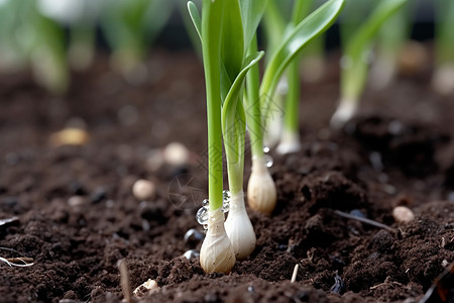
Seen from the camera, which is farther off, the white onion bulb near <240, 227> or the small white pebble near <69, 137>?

small white pebble

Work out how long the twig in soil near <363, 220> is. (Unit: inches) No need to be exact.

1

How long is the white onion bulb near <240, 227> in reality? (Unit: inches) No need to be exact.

1

